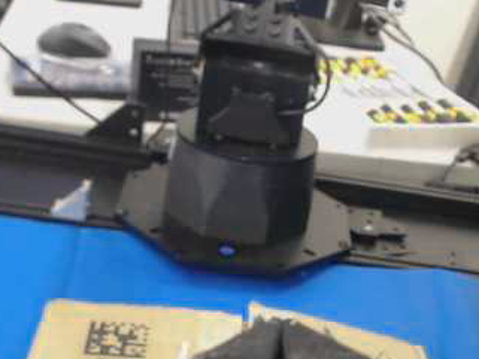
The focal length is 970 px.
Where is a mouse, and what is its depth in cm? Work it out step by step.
Pixel: (72, 40)
Opposite edges: (39, 40), (105, 40)
Span in the image = 105 - 39 = 66 px
True span: about 8.3 cm
Distance from the camera = focal length * true span / span in the image = 970 * 8.3 / 66 = 122.0 cm
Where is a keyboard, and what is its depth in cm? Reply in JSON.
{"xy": [197, 8], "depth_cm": 149.5}
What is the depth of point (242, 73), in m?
0.730
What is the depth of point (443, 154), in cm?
126.8
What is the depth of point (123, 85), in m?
1.175
